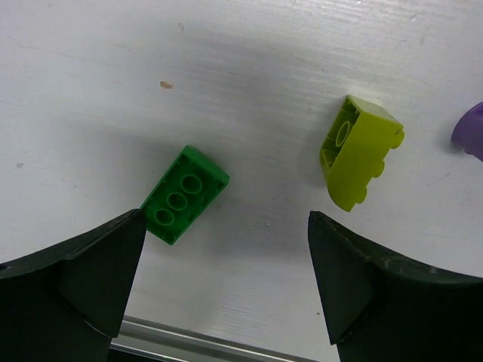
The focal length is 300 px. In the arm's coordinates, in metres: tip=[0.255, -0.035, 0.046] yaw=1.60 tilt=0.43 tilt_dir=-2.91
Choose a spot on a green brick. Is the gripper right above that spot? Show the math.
Green brick: at (185, 194)
Going straight down, the gripper lands at: (233, 184)
Error right in the picture: about -0.028 m
Error up in the picture: about -0.003 m
Picture right, in the arm's axes = (cos(yaw), sin(yaw)) = (cos(1.60), sin(1.60)) = (-0.029, 1.000)
Picture up, in the arm's axes = (-sin(yaw), cos(yaw)) = (-1.000, -0.029)
Move = error right * picture right + error up * picture up = -0.028 * (-0.029, 1.000) + (-0.003) * (-1.000, -0.029) = (0.004, -0.028) m
New position = tip + move = (0.255, -0.035) + (0.004, -0.028) = (0.259, -0.063) m
Length of the move = sqrt(0.004^2 + (-0.028)^2) = 0.028 m
Lined up (within 0.02 m)? 0.028 >= 0.02, so no
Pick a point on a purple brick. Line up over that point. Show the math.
Purple brick: at (469, 130)
Going straight down, the gripper lands at: (233, 184)
Error right in the picture: about 0.115 m
Error up in the picture: about 0.042 m
Picture right, in the arm's axes = (cos(yaw), sin(yaw)) = (cos(1.60), sin(1.60)) = (-0.029, 1.000)
Picture up, in the arm's axes = (-sin(yaw), cos(yaw)) = (-1.000, -0.029)
Move = error right * picture right + error up * picture up = 0.115 * (-0.029, 1.000) + 0.042 * (-1.000, -0.029) = (-0.045, 0.114) m
New position = tip + move = (0.255, -0.035) + (-0.045, 0.114) = (0.210, 0.079) m
Length of the move = sqrt((-0.045)^2 + 0.114^2) = 0.123 m
Lined up before moving (within 0.02 m)? 0.123 >= 0.02, so no
